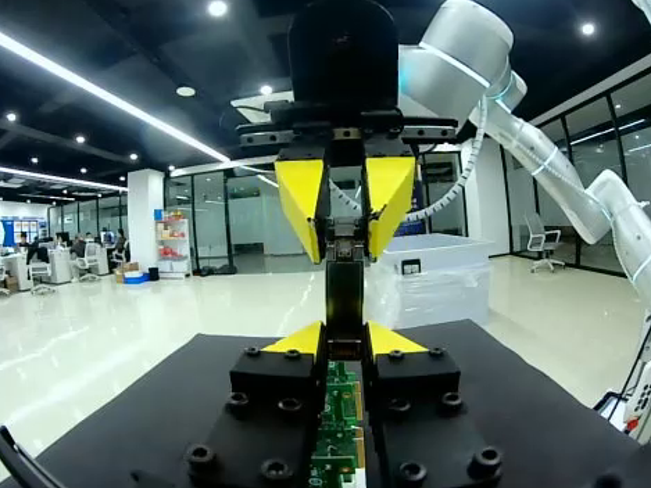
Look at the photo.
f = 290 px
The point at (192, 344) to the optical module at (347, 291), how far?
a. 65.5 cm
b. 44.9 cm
a.
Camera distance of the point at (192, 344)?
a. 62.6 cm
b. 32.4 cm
a.
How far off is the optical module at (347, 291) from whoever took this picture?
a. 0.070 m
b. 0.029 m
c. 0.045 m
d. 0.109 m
d.
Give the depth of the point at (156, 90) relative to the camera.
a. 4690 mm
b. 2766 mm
b.
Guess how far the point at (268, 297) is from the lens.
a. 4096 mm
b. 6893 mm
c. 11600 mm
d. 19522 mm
a.
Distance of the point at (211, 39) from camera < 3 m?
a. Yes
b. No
a.
